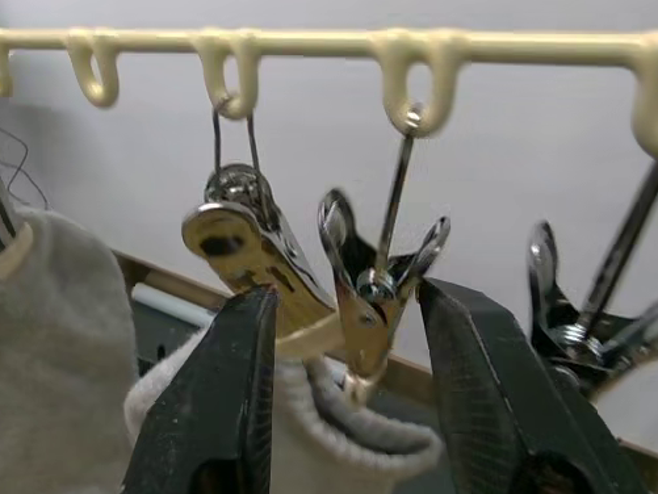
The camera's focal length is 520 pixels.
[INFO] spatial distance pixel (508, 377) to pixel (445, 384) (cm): 2
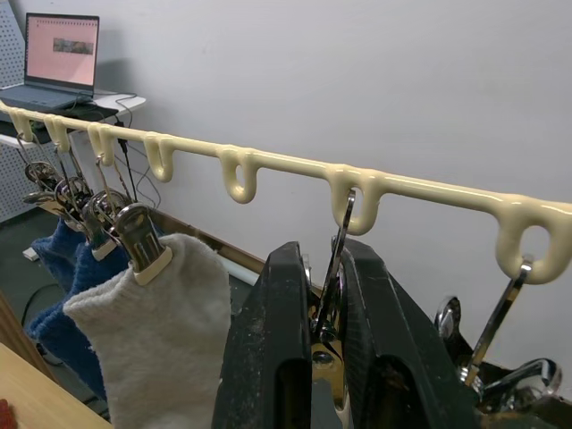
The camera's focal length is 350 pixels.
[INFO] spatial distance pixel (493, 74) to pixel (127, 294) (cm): 76
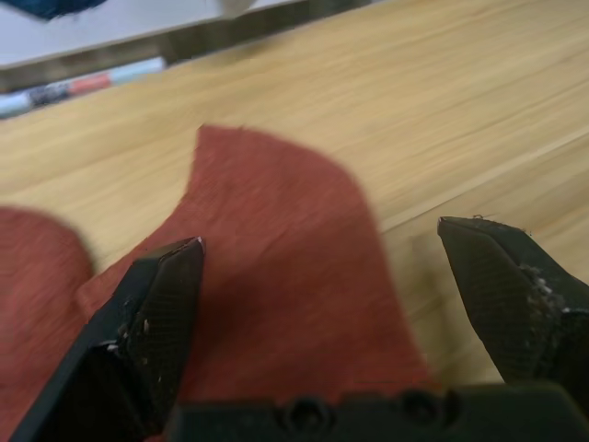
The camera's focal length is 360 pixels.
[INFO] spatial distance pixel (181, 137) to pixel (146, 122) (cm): 2
